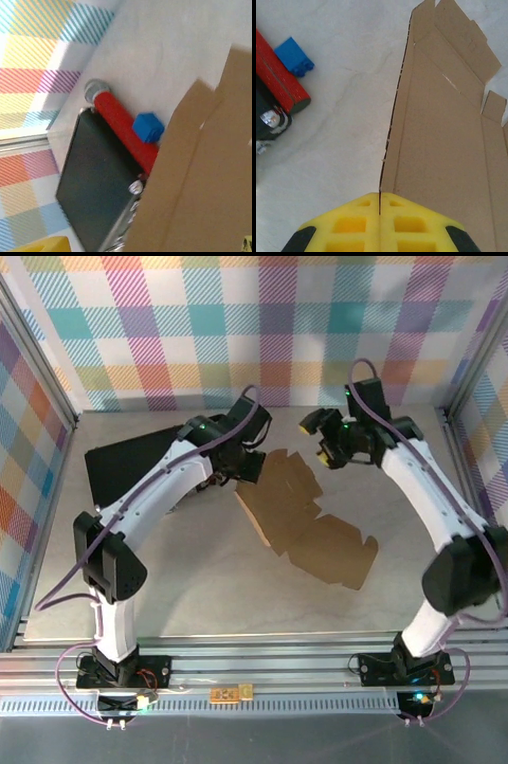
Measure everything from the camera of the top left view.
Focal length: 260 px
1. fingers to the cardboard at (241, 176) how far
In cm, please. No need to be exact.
18 cm
